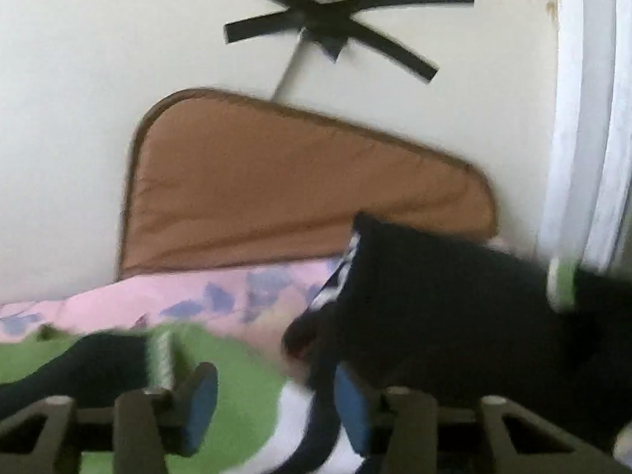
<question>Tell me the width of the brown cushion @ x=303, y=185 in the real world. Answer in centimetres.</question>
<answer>14.5</answer>
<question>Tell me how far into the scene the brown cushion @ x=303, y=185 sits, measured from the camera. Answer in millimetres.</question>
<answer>389</answer>
